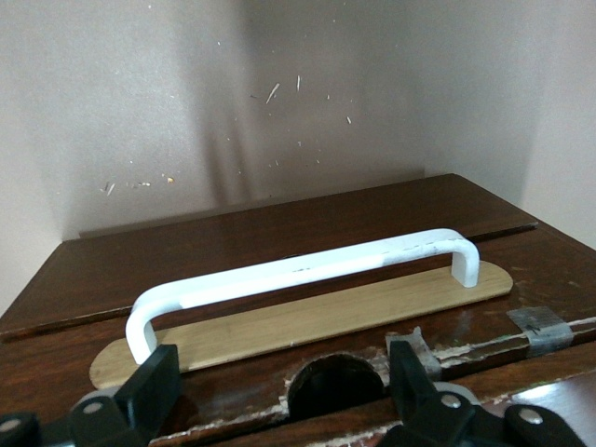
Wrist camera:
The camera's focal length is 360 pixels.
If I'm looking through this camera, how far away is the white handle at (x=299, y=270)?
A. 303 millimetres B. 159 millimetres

B. 159 millimetres

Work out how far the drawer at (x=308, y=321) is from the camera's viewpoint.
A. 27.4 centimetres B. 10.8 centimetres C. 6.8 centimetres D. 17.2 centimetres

D. 17.2 centimetres

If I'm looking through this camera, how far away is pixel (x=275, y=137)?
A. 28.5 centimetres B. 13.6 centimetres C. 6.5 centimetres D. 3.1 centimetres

A. 28.5 centimetres

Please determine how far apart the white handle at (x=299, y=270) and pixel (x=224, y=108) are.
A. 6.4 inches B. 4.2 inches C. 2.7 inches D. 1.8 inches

A. 6.4 inches

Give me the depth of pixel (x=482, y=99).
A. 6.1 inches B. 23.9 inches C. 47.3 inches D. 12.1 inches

D. 12.1 inches

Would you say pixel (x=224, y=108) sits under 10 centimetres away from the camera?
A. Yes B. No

B. No

